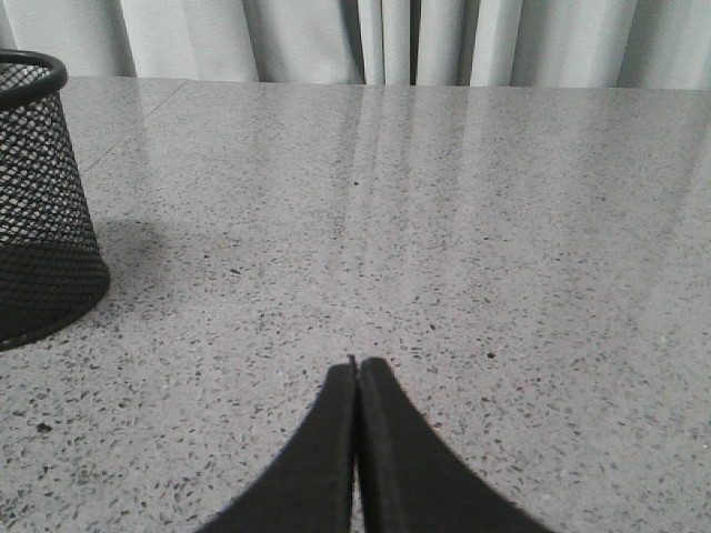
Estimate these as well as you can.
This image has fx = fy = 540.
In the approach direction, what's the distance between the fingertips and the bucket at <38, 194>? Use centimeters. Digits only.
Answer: 10.6
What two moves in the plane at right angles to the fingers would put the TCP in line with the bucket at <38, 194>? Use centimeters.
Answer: 12.1 left, 1.9 up
